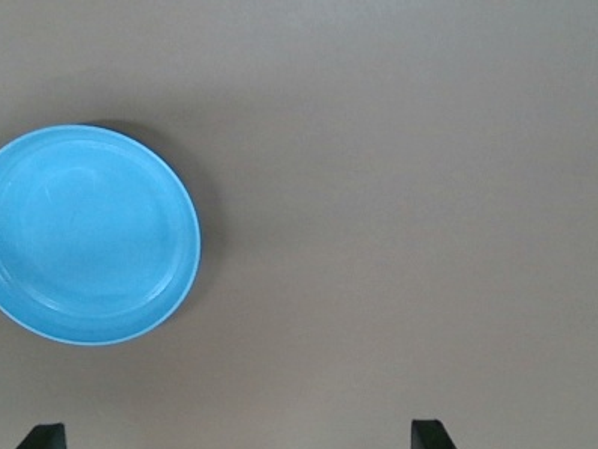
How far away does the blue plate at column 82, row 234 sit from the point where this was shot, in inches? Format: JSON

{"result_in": 19.9}

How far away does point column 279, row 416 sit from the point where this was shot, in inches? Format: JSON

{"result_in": 23.0}

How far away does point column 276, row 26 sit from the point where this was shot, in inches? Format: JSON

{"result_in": 18.6}

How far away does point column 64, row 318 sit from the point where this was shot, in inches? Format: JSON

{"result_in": 20.5}

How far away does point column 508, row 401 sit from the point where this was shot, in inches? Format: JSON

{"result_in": 23.6}

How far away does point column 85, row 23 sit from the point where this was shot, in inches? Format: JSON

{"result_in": 18.0}

